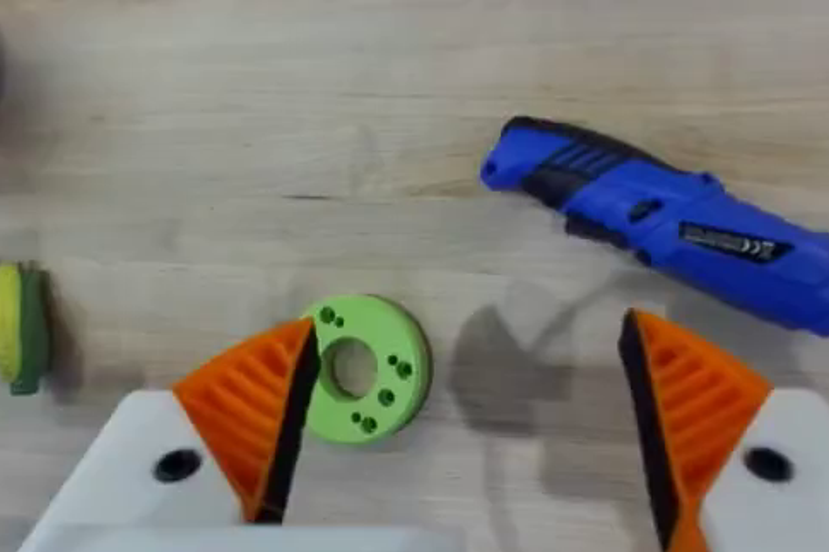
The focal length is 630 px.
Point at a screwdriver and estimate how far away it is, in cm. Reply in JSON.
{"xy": [677, 224], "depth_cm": 30.4}
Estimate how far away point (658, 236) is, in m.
0.307
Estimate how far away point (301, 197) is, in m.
0.403
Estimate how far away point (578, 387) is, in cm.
35.4
